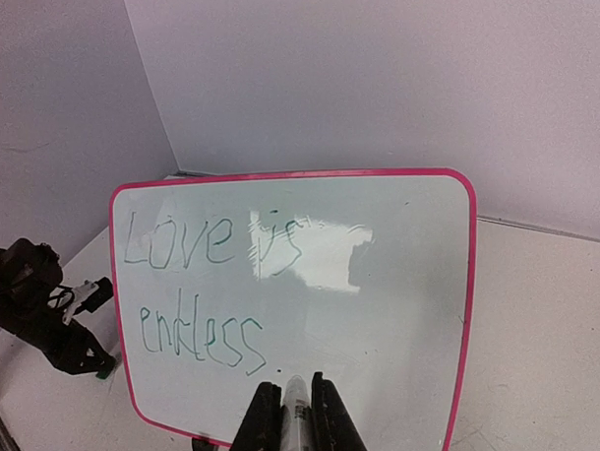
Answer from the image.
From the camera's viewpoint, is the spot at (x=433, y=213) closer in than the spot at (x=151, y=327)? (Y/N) Y
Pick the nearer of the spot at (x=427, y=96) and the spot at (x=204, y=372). the spot at (x=204, y=372)
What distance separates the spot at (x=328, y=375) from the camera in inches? 11 in
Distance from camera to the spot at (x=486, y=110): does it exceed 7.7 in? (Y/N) Y
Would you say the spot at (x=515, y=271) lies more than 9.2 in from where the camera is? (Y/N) Y
